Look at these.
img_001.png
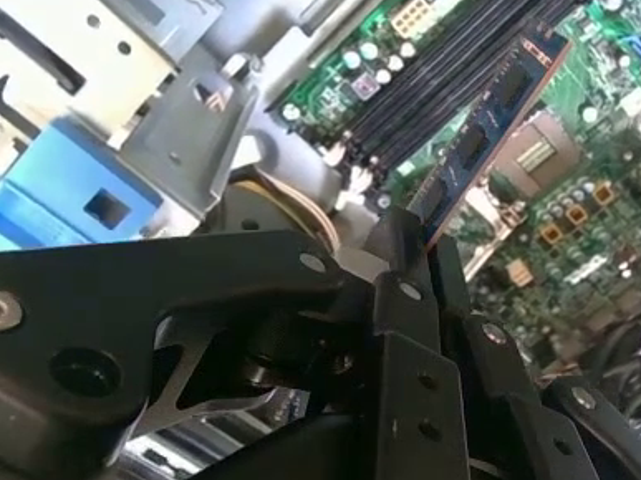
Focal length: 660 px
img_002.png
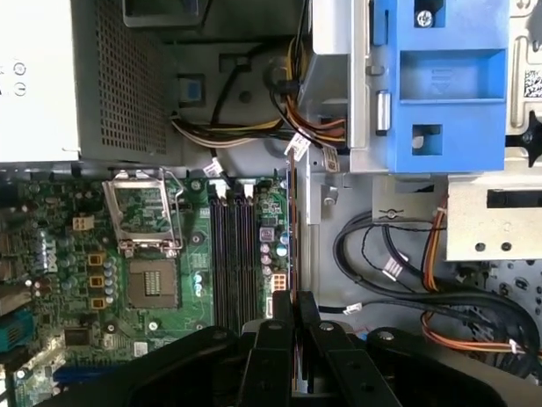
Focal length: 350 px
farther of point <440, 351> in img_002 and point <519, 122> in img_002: Point <519, 122> in img_002
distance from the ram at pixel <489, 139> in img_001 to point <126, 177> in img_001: 4.6 inches
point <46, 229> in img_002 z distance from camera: 11.1 inches
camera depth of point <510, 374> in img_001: 4.2 inches
